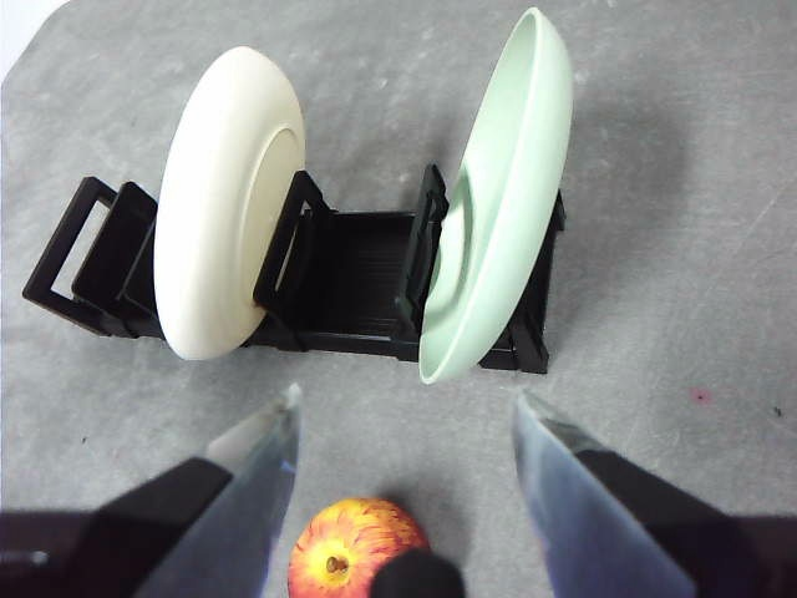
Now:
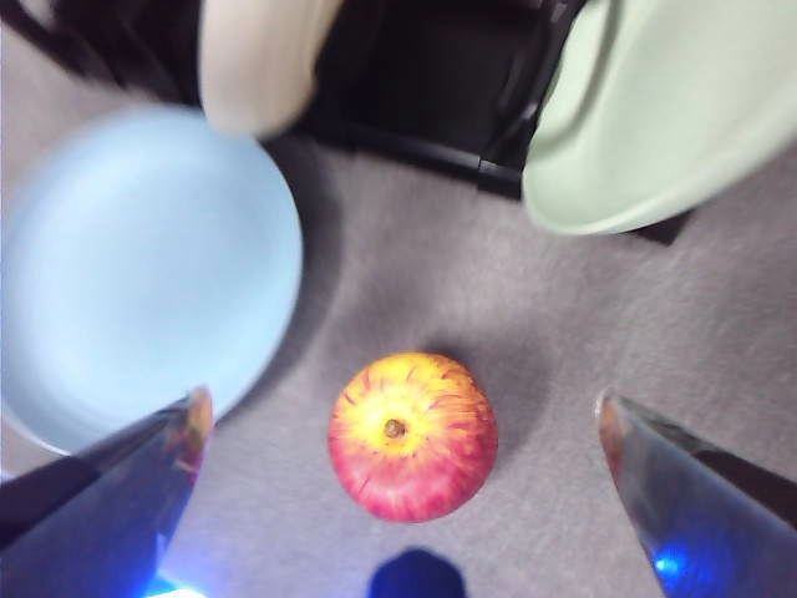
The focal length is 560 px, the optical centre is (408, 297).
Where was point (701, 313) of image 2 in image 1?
[580, 422]
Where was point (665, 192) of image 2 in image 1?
[451, 347]
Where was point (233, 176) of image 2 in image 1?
[219, 388]
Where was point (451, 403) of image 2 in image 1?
[371, 533]
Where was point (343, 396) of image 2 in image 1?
[295, 546]
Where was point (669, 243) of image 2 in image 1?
[545, 372]
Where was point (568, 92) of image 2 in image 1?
[447, 277]
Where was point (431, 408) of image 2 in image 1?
[356, 540]
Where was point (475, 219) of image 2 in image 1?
[400, 383]
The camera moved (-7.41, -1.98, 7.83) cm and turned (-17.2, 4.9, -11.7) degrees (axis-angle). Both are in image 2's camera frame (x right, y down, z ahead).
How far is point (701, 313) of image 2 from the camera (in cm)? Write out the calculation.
Match in image 1: (580, 422)
Lens distortion: small
Corrected for the turn = (580, 422) rotated by (17.2, -4.9, 11.7) degrees = (514, 278)
Disparity in x = 514 − 701 = -187 px
Pixels from centre = 514 − 408 = 106 px
Depth = (focal length × move right − pixels from centre × move ahead) / disparity = (560 × (-7.41) − 106 × 7.83) / (-187) = (-4149.6 − 829.98) / (-187) = -4979.58 / (-187) = 26.6 cm
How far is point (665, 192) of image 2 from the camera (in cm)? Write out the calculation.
Match in image 1: (451, 347)
Lens distortion: small
Corrected for the turn = (451, 347) rotated by (17.2, -4.9, 11.7) degrees = (410, 181)
Disparity in x = 410 − 665 = -255 px
Pixels from centre = 410 − 408 = 2 px
Depth = (focal length × move right − pixels from centre × move ahead) / disparity = (560 × (-7.41) − 2 × 7.83) / (-255) = (-4149.6 − 15.66) / (-255) = -4165.26 / (-255) = 16.3 cm
